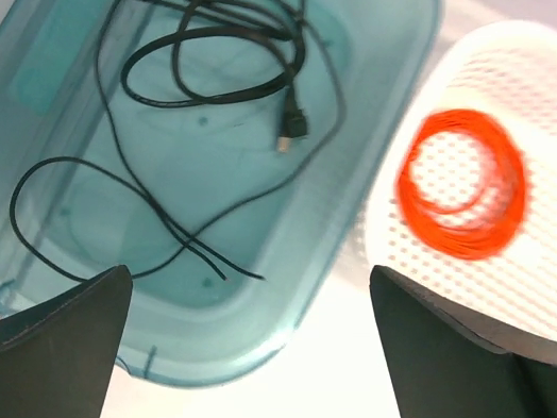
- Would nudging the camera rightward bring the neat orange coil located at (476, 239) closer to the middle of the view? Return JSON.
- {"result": "yes"}
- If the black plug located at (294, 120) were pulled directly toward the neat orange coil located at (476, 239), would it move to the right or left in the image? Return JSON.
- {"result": "right"}
